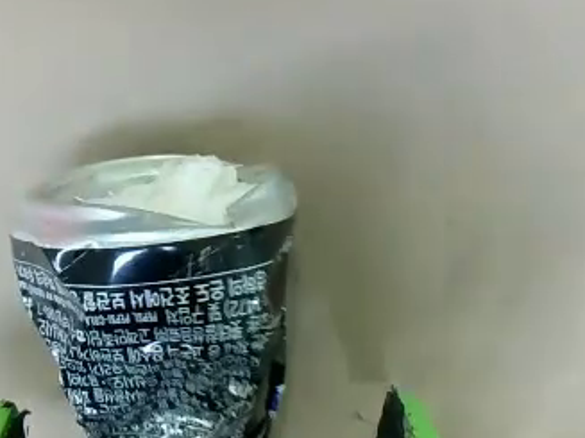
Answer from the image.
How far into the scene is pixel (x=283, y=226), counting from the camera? 0.120 metres.
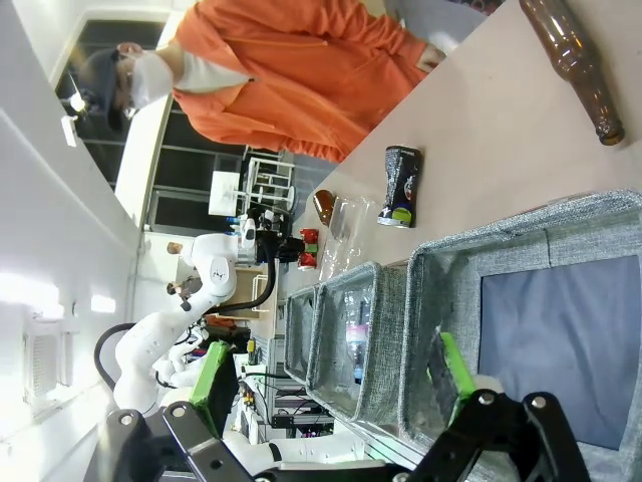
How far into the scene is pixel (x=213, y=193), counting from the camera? 5.070 metres.
